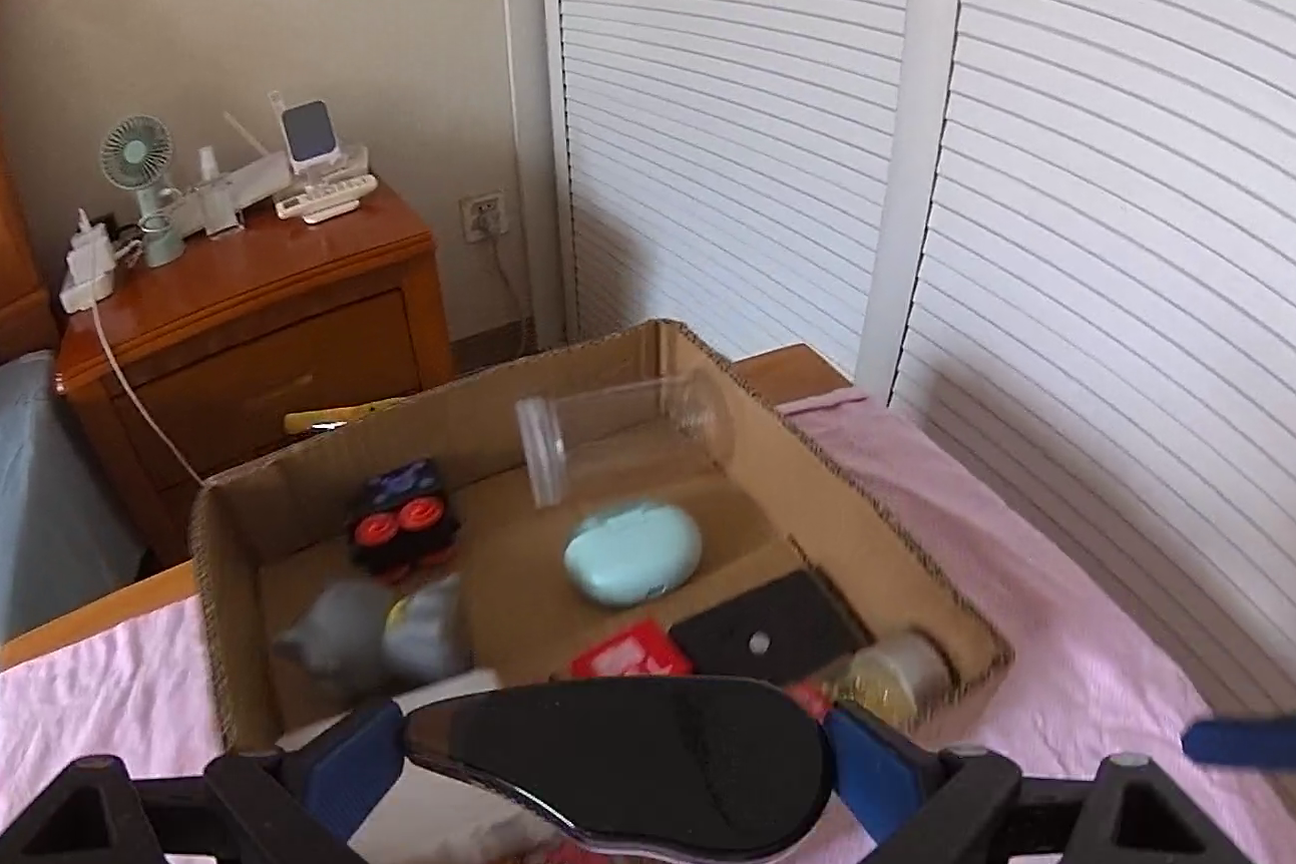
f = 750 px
Query: When you look at this picture and think about how far things are from the camera, which would you say is nearer, the wooden nightstand @ (x=281, y=318) or the pink sheet @ (x=1088, y=689)?
Result: That's the pink sheet.
Query: Looking at the black-red toy, how wide is it? Answer in millimetres. A rough figure will do.
Result: Around 48 millimetres across.
Query: Where along the depth axis is the black-red toy, counting from the camera? Answer in millimetres. A rough figure will do.
Result: Maybe 323 millimetres.
Query: Please determine how far apart the brown cardboard box @ (x=776, y=507) and the wooden nightstand @ (x=281, y=318) are. Answer in millimetres. A rough figure will do.
Result: My estimate is 654 millimetres.
Query: the depth at the brown cardboard box? Answer in millimetres. A rough figure will do.
Result: It's 339 millimetres away.
